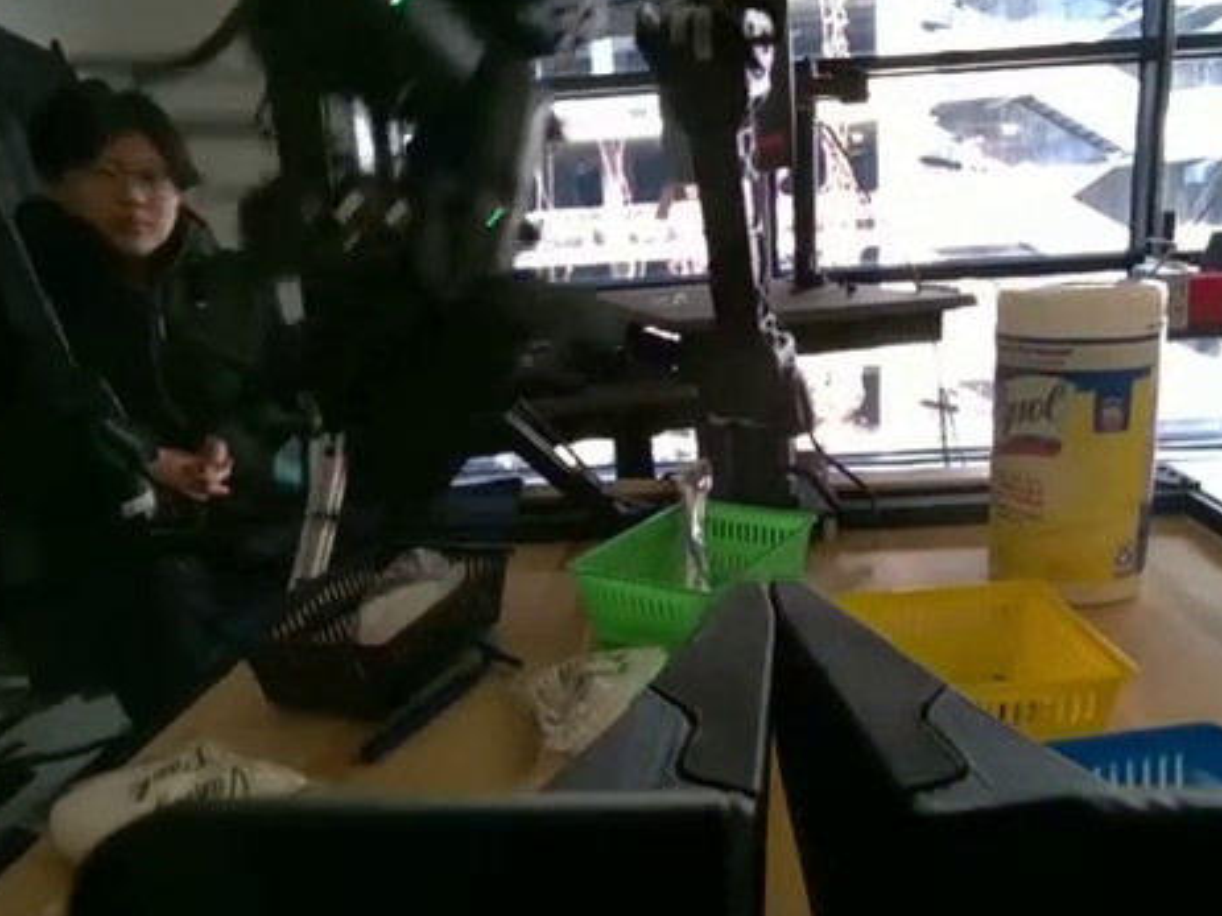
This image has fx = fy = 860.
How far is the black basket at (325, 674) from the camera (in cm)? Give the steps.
True span ≈ 16.3 cm
Edge pixels: (264, 694), (507, 561)
Apparent span = √((507 - 264)² + (694 - 561)²) = 277 px
Distance from the camera = focal length × true span / apparent span = 860 × 16.3 / 277 = 50.6 cm
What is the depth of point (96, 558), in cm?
131.6
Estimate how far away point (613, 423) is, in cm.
106.1
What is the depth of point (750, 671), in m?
0.078
